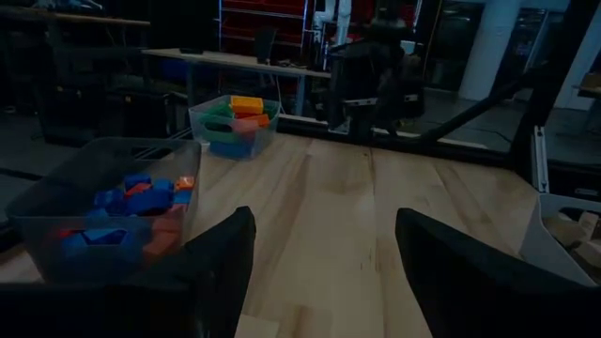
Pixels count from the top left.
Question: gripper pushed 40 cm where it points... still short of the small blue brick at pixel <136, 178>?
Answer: No

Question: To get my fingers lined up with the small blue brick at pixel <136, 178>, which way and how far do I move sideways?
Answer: Left 22.9 cm

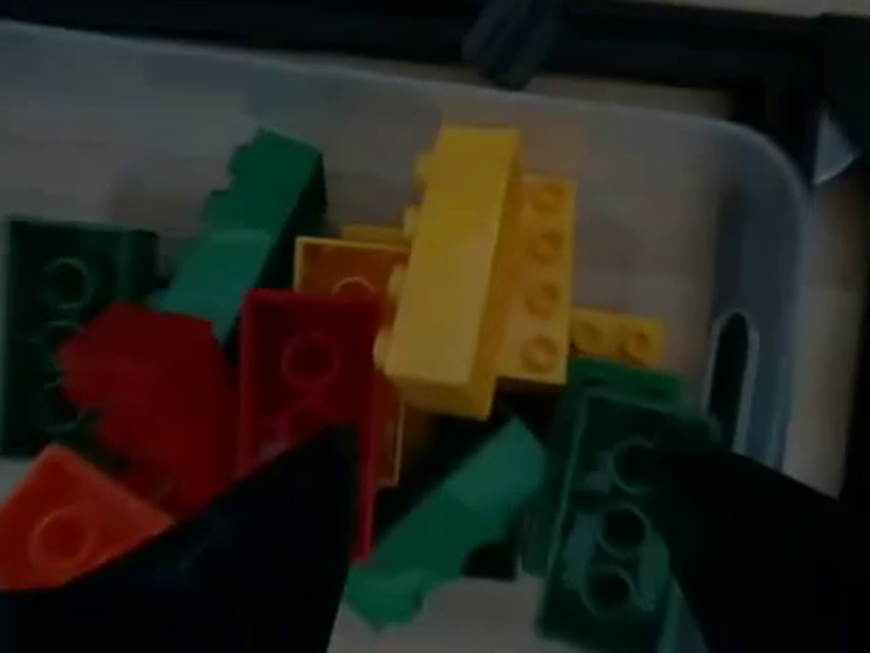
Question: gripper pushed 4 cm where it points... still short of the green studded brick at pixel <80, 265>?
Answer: Yes

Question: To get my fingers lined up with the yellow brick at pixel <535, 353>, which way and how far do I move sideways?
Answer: Right 1.2 cm

